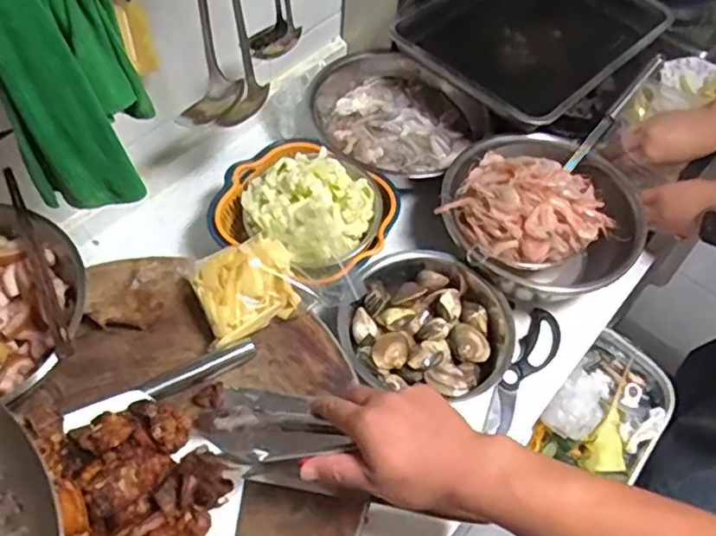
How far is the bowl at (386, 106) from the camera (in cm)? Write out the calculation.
Opposite edges: (319, 71), (455, 158)
True size ≈ 24.0 cm
Size in pixels = sqrt((455 - 319)^2 + (158 - 71)^2) = 161 px
Focal length ≈ 640 px
Depth = focal length * true size / size in pixels = 640 * 24.0 / 161 = 95.4 cm
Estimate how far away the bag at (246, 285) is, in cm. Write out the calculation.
Opposite edges: (197, 299), (291, 256)
True size ≈ 11.5 cm
Size in pixels = sqrt((291 - 197)^2 + (299 - 256)^2) = 103 px
Depth = focal length * true size / size in pixels = 640 * 11.5 / 103 = 71.5 cm
